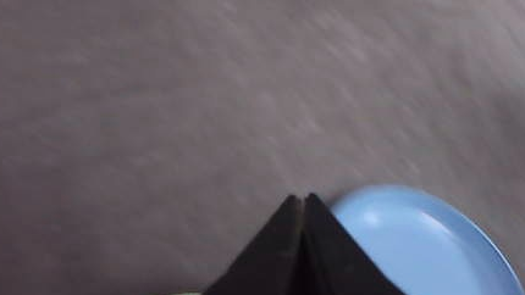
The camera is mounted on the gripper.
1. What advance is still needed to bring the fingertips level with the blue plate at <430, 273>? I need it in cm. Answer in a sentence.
Only counting the approach direction, the blue plate at <430, 273> is forward of the fingertip plane by 29.5 centimeters.
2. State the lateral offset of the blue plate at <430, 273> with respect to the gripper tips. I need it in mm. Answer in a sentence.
To be in line with the blue plate at <430, 273>, the fingertips should slide 110 millimeters to the right.
